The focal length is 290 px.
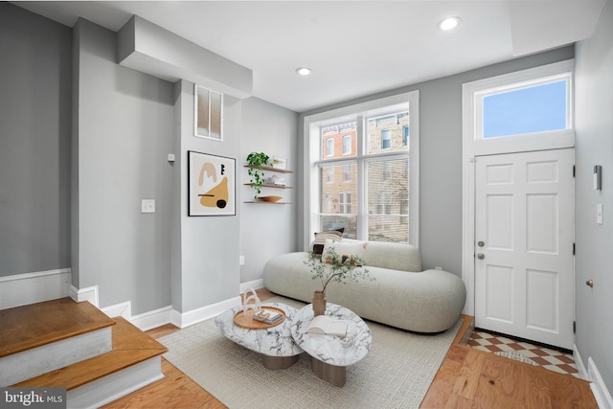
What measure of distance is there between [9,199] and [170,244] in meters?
1.27

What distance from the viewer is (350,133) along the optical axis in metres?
4.46

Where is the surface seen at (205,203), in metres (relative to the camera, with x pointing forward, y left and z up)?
(3.10, 1.09, 0.01)

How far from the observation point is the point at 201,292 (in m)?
3.09

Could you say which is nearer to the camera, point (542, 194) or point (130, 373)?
point (130, 373)

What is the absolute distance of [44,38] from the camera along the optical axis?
2.38 m

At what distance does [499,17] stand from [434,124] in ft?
4.19

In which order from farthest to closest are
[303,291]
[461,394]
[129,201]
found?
1. [303,291]
2. [129,201]
3. [461,394]

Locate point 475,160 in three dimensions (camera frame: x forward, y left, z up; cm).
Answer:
(316, -186, 48)

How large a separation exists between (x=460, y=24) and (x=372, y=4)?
820 mm

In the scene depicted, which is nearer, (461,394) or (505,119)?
(461,394)

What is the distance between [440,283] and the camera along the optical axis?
9.43ft

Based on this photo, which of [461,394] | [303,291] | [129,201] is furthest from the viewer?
[303,291]

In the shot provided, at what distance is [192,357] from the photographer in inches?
92.4

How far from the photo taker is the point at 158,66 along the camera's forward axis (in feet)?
8.71

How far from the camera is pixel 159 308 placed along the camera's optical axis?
2957mm

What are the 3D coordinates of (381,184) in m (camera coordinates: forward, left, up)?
(4.13, -1.08, 0.29)

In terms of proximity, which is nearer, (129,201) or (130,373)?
(130,373)

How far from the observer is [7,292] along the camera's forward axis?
221 cm

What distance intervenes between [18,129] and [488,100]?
4.41m

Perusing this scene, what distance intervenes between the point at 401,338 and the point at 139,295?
2558 mm

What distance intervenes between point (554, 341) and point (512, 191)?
57.5 inches

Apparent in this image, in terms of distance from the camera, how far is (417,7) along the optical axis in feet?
7.25
